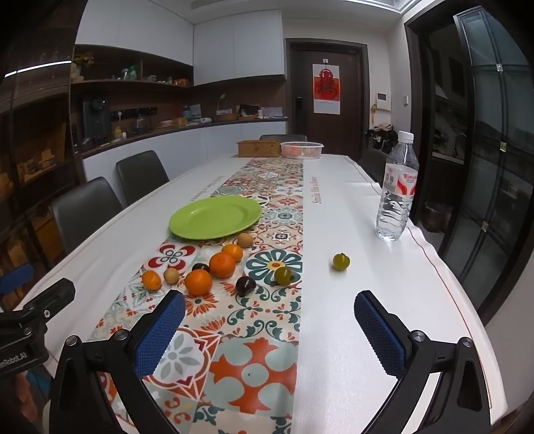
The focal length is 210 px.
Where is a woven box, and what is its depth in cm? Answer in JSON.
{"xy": [249, 148], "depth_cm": 117.9}
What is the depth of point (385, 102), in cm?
180.0
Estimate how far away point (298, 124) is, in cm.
230.5
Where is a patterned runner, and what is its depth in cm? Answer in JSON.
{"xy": [225, 376], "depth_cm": 17.3}
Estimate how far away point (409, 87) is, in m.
1.289
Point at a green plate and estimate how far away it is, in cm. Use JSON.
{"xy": [217, 216], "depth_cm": 48.9}
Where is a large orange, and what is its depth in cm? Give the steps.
Position in the image: (221, 262)
Edge pixels: (209, 265), (235, 265)
Apparent size = 235 − 209 = 26 px
True size ≈ 4.0 cm
Depth = focal length × true size / apparent size = 210 × 4.0 / 26 = 32.3 cm
